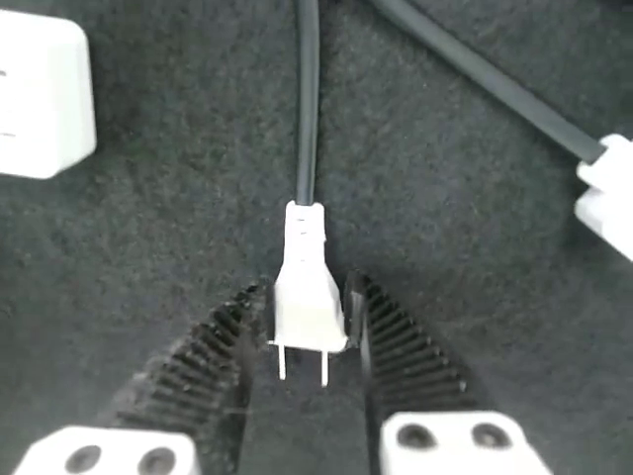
Say the depth of the spot at pixel 377,101. A rough figure will do. Tell me briefly.
Answer: I'd say 0.10 metres.
Camera-to-spot at pixel 87,119 range? A rough figure will do. Tell me briefly.
Answer: Around 0.10 metres.
Say the depth of the spot at pixel 69,341. A rough figure will do. Tell me briefly.
Answer: Around 0.14 metres.
how about the spot at pixel 269,236, is it farther than 0.049 metres from the camera
(Y/N)
Answer: Y
Depth reading at the spot at pixel 77,117? A rough figure will do. Tell me briefly.
Answer: Approximately 0.10 metres.
For this image, determine the depth of the spot at pixel 171,260. A rough figure will do. Tell me briefly.
Answer: It's 0.12 metres away.
For this image, determine the depth of the spot at pixel 514,452. A rough figure will do. Tell me briefly.
Answer: Its depth is about 0.07 metres.
